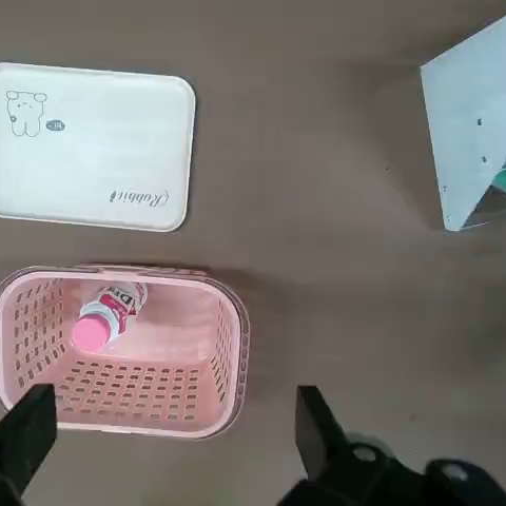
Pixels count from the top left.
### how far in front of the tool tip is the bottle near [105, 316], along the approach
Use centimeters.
29.0 cm

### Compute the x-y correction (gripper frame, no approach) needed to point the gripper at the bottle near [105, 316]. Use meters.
Left: 0.100 m / down: 0.050 m

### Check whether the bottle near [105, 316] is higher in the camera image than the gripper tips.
Yes

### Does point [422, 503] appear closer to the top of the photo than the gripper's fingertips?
No

